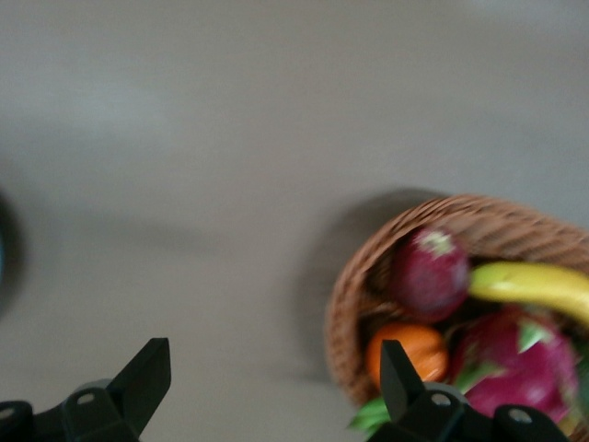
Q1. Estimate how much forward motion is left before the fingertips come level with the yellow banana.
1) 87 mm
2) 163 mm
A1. 2

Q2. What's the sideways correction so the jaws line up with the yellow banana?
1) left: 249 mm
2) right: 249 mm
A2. 2

